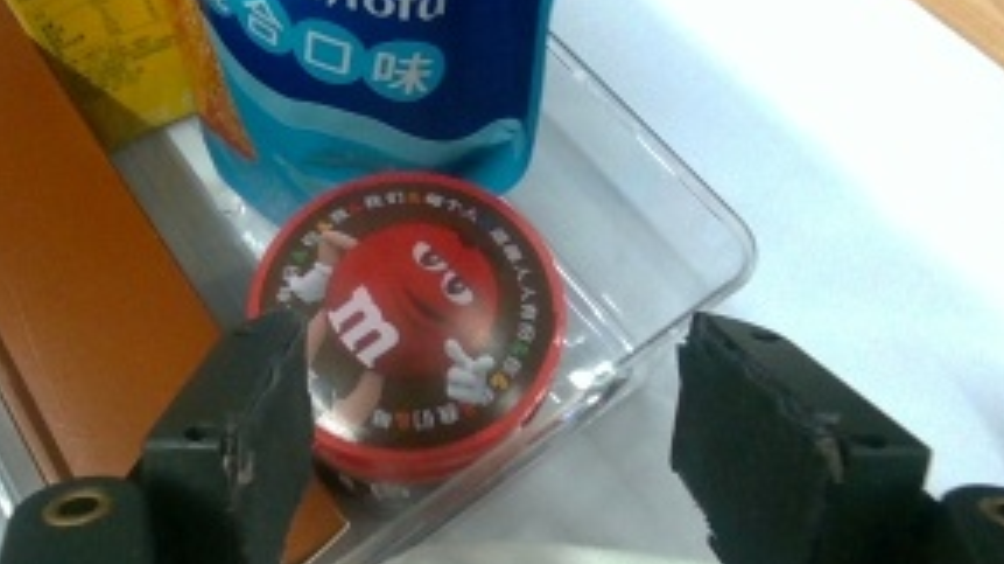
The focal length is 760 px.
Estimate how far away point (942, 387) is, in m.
0.232
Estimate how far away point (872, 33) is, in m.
0.286
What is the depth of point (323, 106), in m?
0.164
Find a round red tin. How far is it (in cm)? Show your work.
Location: (414, 327)
Edge pixels: (355, 184), (480, 455)
Span in the image = sqrt((480 - 355)^2 + (455 - 184)^2) = 298 px
Real span: about 6.4 cm
Distance from the camera = focal length * real span / span in the image = 760 * 6.4 / 298 = 16.3 cm
